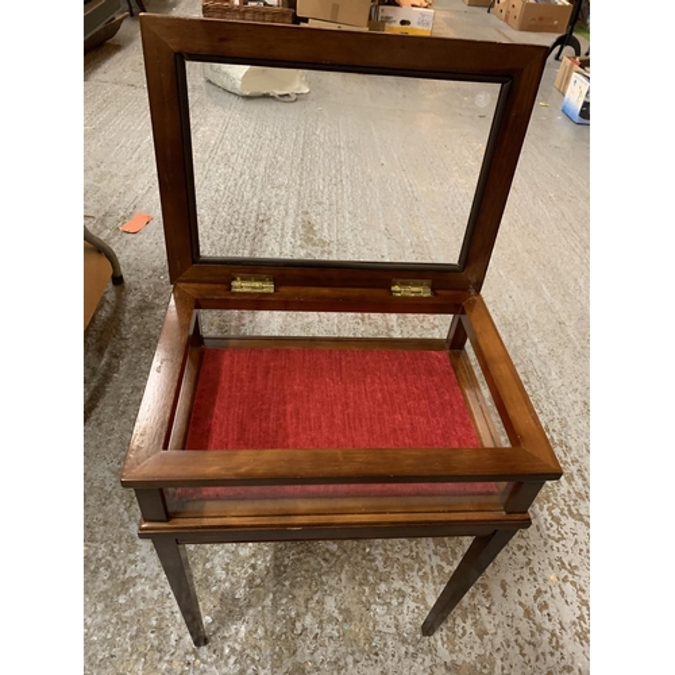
Prompt: How much farther than the surface at (257, 456) is the surface at (245, 292) from the camera, in meters? Reply in plain English.
Response: By about 0.21m.

Prompt: Tell me how much more distant the surface at (105, 504) is than the surface at (203, 297). In meters, please. Reply in plain English.
Response: 0.35m.

Prompt: What's the depth to the glass panel seen at (330, 504), in meters? Reply in plain English.
Response: It's 1.10m away.

Prompt: So how far away from us is the red upholstered interior in this picture, in meters? Reply in plain English.
Response: The red upholstered interior sits about 1.22m away.

